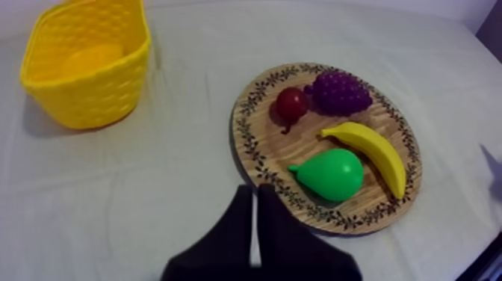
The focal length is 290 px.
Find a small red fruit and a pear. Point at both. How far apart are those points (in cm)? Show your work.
Small red fruit: pixel (291, 102), depth ≈ 43.1 cm
Pear: pixel (330, 173), depth ≈ 35.7 cm
Difference in the image plane ≈ 10.7 cm
Depth difference = 43.1 − 35.7 = 7.4 cm
Distance = √(difference in the image plane² + depth difference²) = √(10.7² + 7.4²) = 13.0 cm
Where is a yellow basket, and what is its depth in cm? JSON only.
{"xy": [86, 99], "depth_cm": 32.7}
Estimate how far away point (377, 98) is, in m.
0.525
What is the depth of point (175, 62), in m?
0.520
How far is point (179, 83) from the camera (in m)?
0.487
